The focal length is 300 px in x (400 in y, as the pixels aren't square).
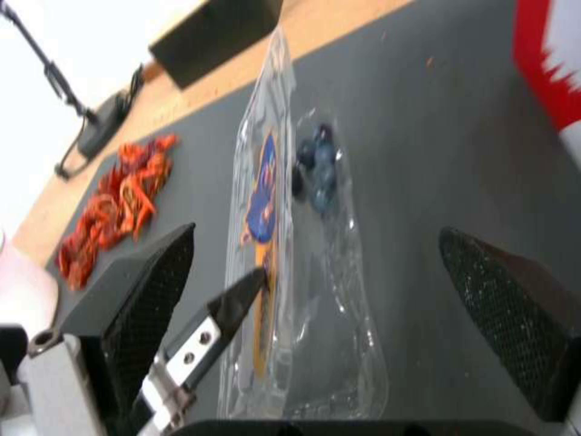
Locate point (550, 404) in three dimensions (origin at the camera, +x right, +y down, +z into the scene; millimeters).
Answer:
(65, 35, 73)

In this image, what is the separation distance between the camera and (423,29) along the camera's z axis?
0.282m

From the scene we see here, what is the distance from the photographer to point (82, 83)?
2.743 feet

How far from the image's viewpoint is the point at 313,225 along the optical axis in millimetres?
247

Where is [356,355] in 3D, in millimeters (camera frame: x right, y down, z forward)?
(41, 64, 185)

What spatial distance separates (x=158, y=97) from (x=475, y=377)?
65.3 cm

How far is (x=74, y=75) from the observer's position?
819mm

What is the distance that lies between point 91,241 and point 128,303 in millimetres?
439

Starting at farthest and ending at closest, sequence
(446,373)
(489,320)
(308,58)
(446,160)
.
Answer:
1. (308,58)
2. (446,160)
3. (446,373)
4. (489,320)

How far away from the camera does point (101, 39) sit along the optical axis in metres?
0.726

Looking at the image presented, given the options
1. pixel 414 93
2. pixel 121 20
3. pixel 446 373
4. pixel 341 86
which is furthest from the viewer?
pixel 121 20

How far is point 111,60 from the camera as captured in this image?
0.765 m

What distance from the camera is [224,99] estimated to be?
0.441 m

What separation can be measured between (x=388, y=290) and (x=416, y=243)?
30mm

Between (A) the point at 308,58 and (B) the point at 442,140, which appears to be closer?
(B) the point at 442,140

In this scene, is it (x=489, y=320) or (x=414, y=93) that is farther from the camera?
(x=414, y=93)

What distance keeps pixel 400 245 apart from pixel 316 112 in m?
0.157

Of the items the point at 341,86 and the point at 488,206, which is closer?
the point at 488,206

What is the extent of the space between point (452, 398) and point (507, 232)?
0.079 meters

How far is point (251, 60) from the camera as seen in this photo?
18.07 inches

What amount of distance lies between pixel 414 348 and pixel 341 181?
11.9cm

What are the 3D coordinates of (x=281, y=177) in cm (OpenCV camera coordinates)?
(-0.7, -2.3, 20.6)

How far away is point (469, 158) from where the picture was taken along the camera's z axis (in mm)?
201
